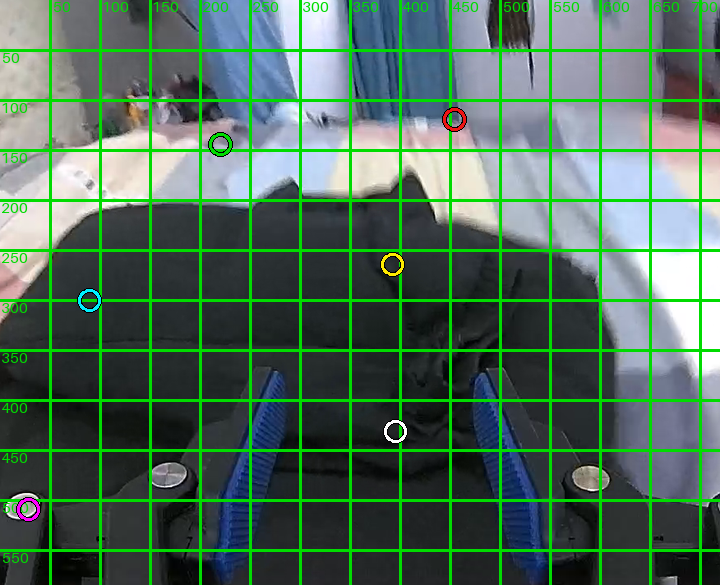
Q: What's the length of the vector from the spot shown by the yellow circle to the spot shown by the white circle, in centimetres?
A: That's roughly 11.1 centimeters.
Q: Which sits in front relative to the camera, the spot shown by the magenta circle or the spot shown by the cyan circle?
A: The spot shown by the magenta circle is nearer the lens.
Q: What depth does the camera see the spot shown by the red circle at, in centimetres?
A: 205.3 centimeters or so.
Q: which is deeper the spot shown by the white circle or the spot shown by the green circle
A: The spot shown by the green circle is further.
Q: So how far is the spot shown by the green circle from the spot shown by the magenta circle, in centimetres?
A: 89.2 centimeters or so.
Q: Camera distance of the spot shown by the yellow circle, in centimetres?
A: Maybe 33.0 centimeters.
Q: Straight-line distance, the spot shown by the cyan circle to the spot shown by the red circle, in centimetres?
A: Just about 197.0 centimeters.
